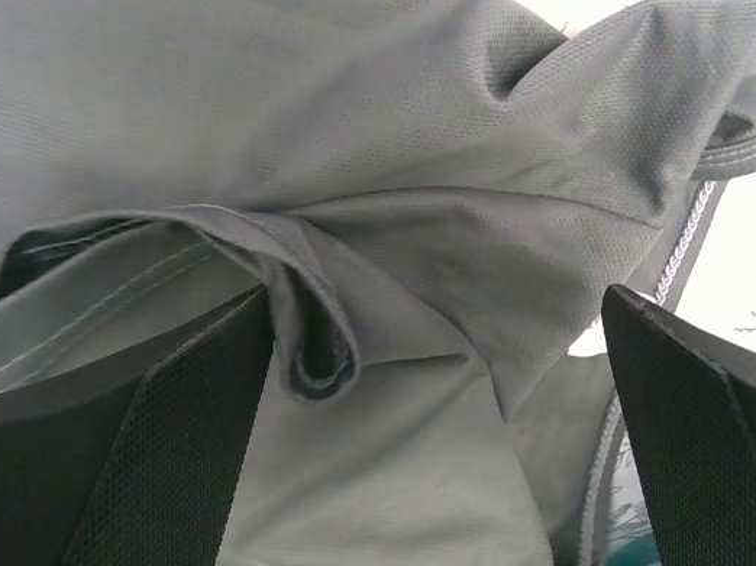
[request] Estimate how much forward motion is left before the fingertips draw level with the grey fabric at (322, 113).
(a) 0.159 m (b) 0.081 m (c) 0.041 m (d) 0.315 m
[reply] c
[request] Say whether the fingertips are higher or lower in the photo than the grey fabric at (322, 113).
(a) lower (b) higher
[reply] a
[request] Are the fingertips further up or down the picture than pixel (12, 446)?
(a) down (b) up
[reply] b
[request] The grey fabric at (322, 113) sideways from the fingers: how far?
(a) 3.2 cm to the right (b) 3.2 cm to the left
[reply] b
